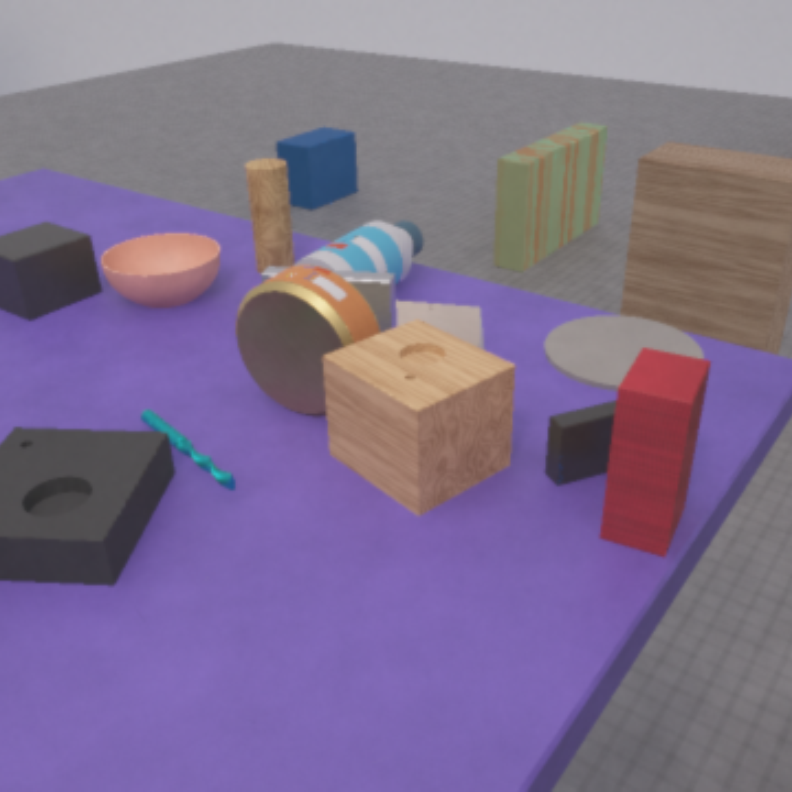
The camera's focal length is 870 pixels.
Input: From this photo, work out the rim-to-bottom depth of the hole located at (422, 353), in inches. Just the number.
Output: 0.2
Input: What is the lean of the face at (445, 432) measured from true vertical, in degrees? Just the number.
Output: 0
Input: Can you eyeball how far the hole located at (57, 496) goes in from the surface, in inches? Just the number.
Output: 0.4
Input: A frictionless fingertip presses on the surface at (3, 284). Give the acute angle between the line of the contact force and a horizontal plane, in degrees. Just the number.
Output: 0
